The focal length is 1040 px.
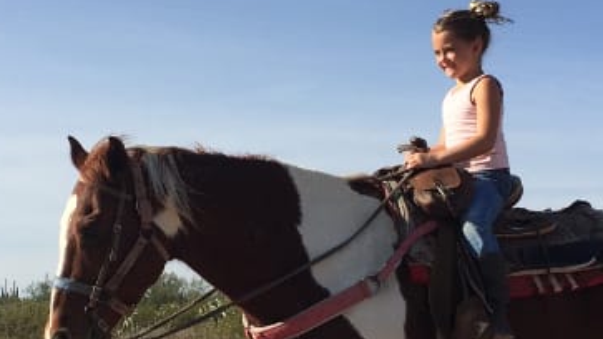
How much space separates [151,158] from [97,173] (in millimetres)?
226

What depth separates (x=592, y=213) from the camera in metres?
4.70

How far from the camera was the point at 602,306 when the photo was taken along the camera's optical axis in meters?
4.44

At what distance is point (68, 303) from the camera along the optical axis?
3.67 metres

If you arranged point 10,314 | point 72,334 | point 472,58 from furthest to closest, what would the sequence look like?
point 10,314 > point 472,58 > point 72,334

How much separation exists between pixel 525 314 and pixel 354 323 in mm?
815

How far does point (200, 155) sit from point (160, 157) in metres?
0.19

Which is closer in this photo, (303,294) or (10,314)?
(303,294)

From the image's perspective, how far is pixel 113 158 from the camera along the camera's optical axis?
3793 mm

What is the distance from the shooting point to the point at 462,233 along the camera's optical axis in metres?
4.06

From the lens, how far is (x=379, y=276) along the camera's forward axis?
3.88 meters

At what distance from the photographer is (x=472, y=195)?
4.16m

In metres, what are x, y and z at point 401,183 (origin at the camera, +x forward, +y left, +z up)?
(4.20, -0.40, -0.06)

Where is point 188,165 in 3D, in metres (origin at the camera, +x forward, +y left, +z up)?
(4.01, 0.44, 0.02)

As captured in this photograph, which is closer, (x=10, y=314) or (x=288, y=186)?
(x=288, y=186)

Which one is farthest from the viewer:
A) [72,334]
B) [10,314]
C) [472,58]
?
[10,314]

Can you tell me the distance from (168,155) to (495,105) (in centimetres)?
132

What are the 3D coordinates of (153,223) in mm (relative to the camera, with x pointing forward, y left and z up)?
(3849, 552, -201)

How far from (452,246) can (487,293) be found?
0.22 meters

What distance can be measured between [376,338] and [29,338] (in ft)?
62.0

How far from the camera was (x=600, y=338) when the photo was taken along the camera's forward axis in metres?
4.43

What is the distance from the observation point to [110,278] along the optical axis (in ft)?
12.3

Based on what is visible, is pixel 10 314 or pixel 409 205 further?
pixel 10 314
